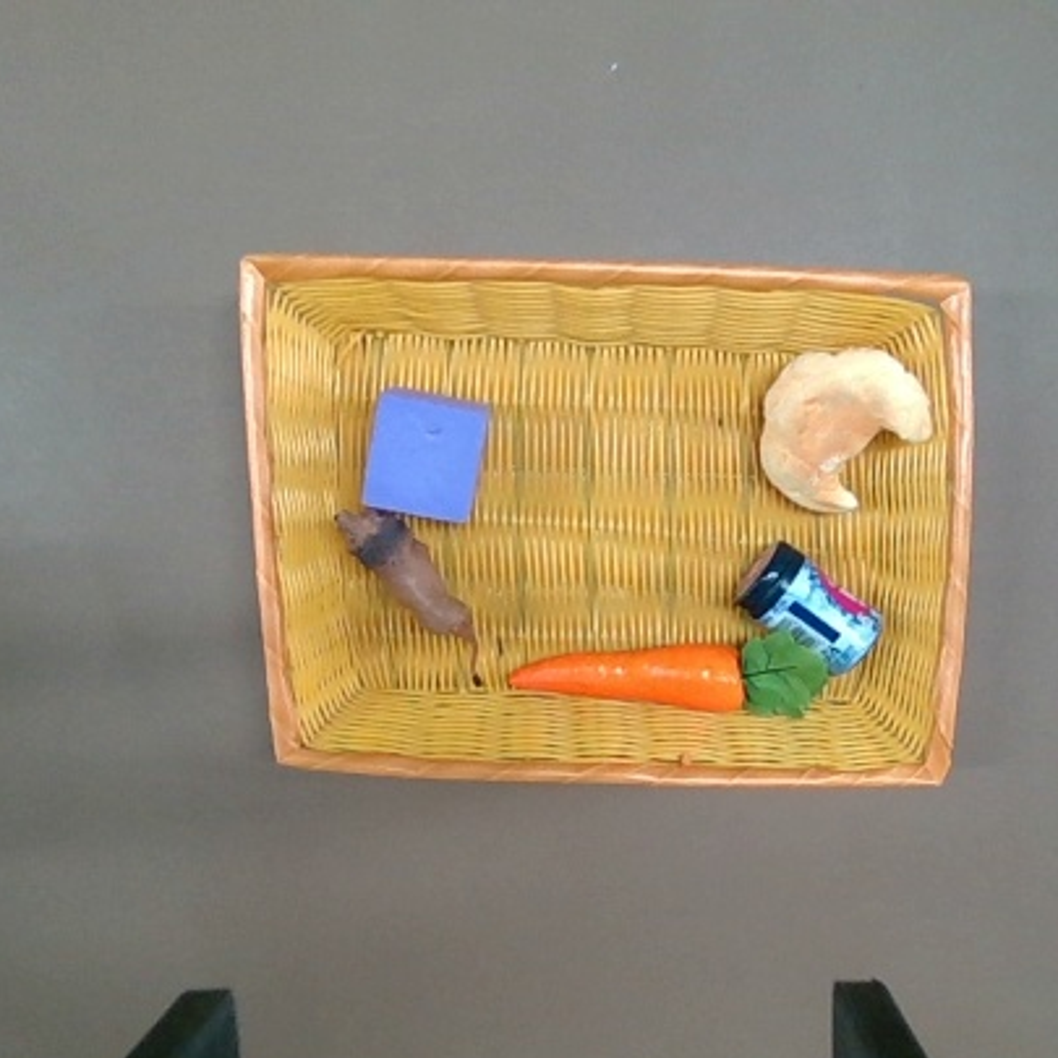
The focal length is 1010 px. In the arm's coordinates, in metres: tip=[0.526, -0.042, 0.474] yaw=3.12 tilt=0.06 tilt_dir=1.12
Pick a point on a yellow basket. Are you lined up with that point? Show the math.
Yellow basket: at (628, 508)
Where the gripper would land: (598, 610)
Error right in the image ≈ 0.018 m
Error up in the image ≈ 0.059 m
Image right, in the arm's axes = (cos(yaw), sin(yaw)) = (cos(3.12), sin(3.12)) = (-1.000, 0.022)
Image up, in the arm's axes = (-sin(yaw), cos(yaw)) = (-0.022, -1.000)
Move = error right × image right + error up × image up = 0.018 × (-1.000, 0.022) + 0.059 × (-0.022, -1.000) = (-0.019, -0.059) m
New position = tip + move = (0.526, -0.042) + (-0.019, -0.059) = (0.507, -0.101) m
Distance to move = √((-0.019)² + (-0.059)²) = 0.062 m
Lined up (within 0.02 m)? 0.062 ≥ 0.02, so no
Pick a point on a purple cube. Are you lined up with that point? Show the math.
Purple cube: at (429, 437)
Where the gripper would land: (598, 610)
Error right in the image ≈ -0.087 m
Error up in the image ≈ 0.100 m
Image right, in the arm's axes = (cos(yaw), sin(yaw)) = (cos(3.12), sin(3.12)) = (-1.000, 0.022)
Image up, in the arm's axes = (-sin(yaw), cos(yaw)) = (-0.022, -1.000)
Move = error right × image right + error up × image up = -0.087 × (-1.000, 0.022) + 0.100 × (-0.022, -1.000) = (0.085, -0.102) m
New position = tip + move = (0.526, -0.042) + (0.085, -0.102) = (0.611, -0.144) m
Distance to move = √(0.085² + (-0.102)²) = 0.133 m
Lined up (within 0.02 m)? 0.133 ≥ 0.02, so no
